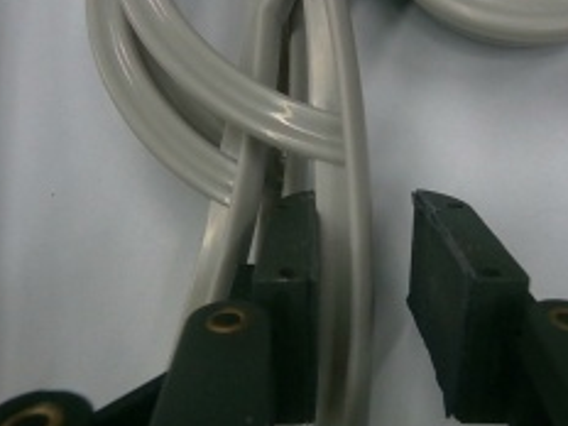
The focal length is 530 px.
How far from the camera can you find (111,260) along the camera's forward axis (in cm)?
13.8

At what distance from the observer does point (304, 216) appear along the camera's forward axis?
88 mm

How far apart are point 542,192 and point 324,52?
6.2 centimetres

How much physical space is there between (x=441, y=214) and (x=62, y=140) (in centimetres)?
10.9

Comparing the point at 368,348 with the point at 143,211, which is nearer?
the point at 368,348

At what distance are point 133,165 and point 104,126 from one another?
15mm

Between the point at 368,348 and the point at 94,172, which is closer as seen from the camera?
the point at 368,348

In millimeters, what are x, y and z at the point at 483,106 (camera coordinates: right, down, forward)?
(49, -26, 127)

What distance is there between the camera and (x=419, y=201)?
93 mm

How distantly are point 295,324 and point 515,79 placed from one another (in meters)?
0.091

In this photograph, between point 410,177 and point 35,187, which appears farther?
point 35,187

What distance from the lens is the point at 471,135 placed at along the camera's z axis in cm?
12.6

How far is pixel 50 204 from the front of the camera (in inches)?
5.72

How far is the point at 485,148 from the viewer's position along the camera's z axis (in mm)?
125

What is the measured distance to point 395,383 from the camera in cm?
11.7

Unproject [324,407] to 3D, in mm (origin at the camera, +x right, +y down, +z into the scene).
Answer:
(7, 32, 87)

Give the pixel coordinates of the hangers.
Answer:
(343,272)

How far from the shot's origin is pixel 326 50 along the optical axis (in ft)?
0.323
